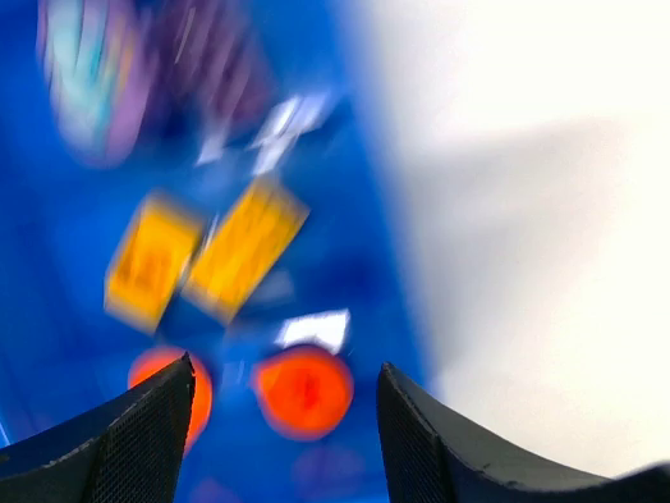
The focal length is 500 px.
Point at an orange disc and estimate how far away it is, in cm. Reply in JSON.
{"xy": [302, 384], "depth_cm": 28.8}
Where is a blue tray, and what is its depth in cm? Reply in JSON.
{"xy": [10, 229], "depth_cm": 26.6}
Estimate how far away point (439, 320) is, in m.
0.29
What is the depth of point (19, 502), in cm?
6.2
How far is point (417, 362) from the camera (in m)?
0.29
